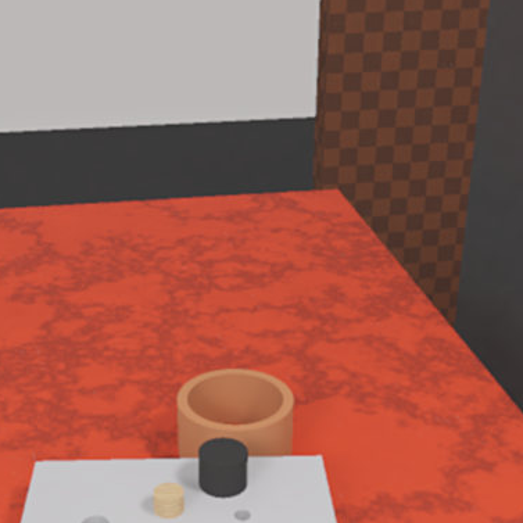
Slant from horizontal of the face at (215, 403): 90 deg
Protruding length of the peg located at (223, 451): 0.03 m
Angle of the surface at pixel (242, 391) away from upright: 0 deg
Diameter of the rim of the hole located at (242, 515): 0.01 m
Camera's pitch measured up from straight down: 67 deg
